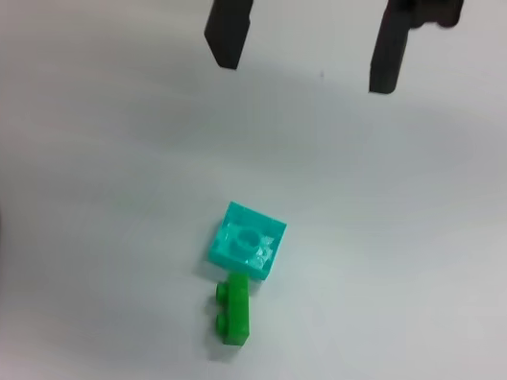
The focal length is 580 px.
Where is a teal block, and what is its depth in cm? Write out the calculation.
Position in the image: (248, 237)
Edges: (234, 272), (259, 213)
Span in the image = √((259 - 234)² + (272 - 213)²) = 64 px
True span ≈ 3.4 cm
Distance from the camera = focal length × true span / span in the image = 580 × 3.4 / 64 = 30.8 cm
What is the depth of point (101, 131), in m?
0.321
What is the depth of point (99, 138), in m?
0.318
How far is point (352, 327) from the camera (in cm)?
28.9
